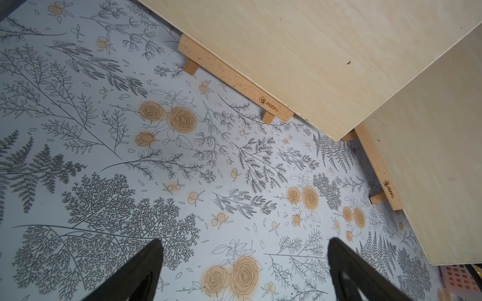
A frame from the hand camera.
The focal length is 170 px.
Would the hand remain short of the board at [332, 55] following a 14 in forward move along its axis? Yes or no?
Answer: No
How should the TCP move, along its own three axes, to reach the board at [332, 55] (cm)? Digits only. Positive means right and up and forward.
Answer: +12.2, +9.1, +20.1
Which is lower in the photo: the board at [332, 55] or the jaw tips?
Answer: The jaw tips
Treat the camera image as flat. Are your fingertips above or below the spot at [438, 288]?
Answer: Above
